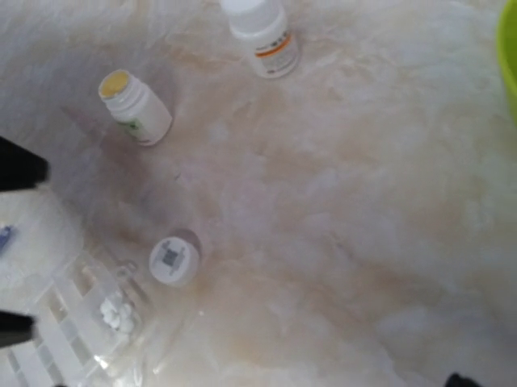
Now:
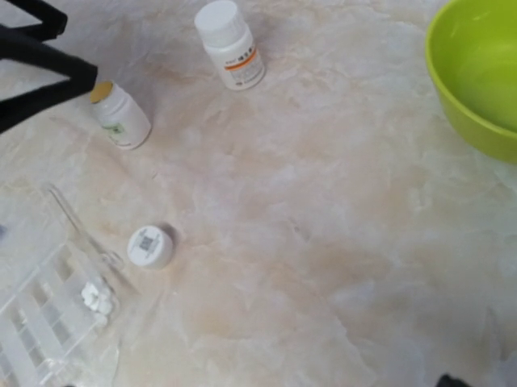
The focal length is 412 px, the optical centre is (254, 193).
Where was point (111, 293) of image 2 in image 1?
[133, 309]
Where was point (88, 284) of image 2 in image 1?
[107, 298]
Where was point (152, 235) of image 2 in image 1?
[176, 249]
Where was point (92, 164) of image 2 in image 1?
[108, 160]
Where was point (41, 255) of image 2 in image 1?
[56, 262]
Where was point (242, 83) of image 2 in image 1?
[275, 71]
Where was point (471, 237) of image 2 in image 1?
out of view
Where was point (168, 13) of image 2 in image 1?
out of view
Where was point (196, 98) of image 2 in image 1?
[222, 87]
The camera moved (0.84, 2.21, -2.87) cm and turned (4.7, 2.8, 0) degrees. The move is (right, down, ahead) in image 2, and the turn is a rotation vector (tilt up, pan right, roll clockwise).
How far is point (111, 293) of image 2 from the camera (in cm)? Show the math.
In image 1: (133, 309)
Lens distortion: too large to triangulate
Depth by eye ~ 24.4 cm
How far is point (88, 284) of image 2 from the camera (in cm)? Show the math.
In image 1: (107, 298)
Lens distortion: too large to triangulate
Depth by eye ~ 25.2 cm
